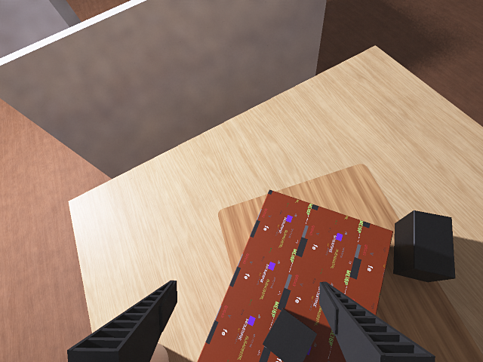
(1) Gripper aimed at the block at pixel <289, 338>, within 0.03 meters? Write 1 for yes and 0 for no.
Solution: 0
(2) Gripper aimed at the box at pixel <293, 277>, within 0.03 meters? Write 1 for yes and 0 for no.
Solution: 0
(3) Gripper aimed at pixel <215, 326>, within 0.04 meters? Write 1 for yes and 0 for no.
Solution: 0
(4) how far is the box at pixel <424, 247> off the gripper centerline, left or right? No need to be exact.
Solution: right: 20 centimeters
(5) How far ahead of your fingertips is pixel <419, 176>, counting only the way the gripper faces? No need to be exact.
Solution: 23 centimeters
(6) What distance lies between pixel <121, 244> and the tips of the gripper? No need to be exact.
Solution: 31 centimeters
